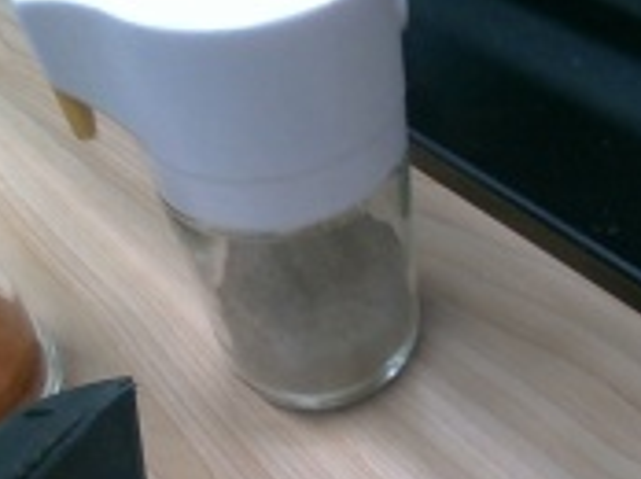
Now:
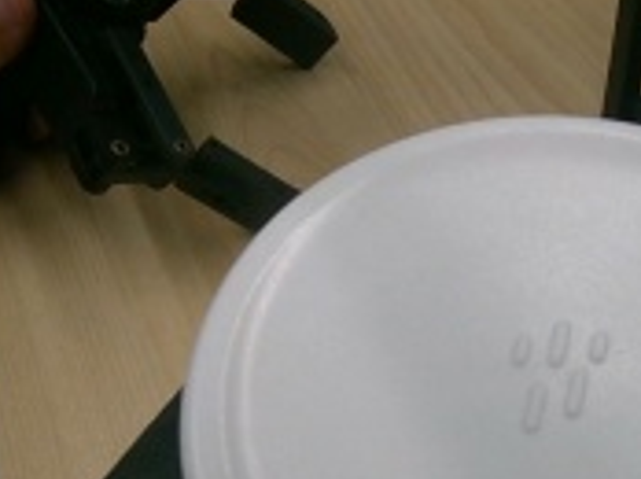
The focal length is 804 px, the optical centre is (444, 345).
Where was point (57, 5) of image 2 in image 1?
out of view
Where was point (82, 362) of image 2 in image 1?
out of view
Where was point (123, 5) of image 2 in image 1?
out of view
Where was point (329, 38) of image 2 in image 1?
out of view
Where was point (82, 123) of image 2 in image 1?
out of view
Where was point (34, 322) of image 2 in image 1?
out of view
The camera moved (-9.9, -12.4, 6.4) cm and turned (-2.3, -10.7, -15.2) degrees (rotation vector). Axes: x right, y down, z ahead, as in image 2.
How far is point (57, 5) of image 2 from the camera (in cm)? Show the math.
Match in image 1: out of view, so can't triangulate
Depth by eye: about 24.1 cm
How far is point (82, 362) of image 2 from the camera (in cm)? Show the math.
Match in image 1: out of view, so can't triangulate
Depth by eye: about 26.5 cm
